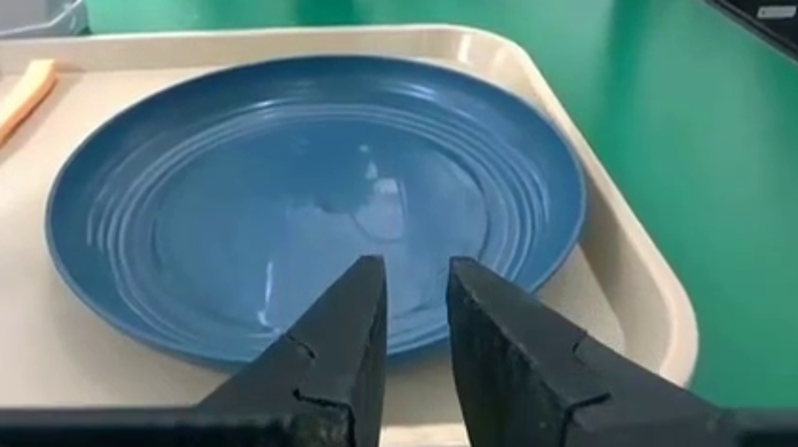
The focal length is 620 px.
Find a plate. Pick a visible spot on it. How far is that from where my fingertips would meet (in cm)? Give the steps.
Where the fingertips would meet: pixel (418, 282), depth ≈ 11.0 cm
Plate: pixel (294, 165), depth ≈ 42.1 cm
Forward = object depth - fingertip depth = 42.1 - 11.0 = 31.1 cm
Right of the fingertips ≈ -5.6 cm
Down from the fingertips ≈ -2.6 cm
Total distance = sqrt(forward^2 + right^2 + down^2) = sqrt(31.1^2 + (-5.6)^2 + (-2.6)^2) = 31.7 cm
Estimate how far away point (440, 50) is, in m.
0.589
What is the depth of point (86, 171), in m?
0.358
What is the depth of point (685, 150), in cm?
44.5
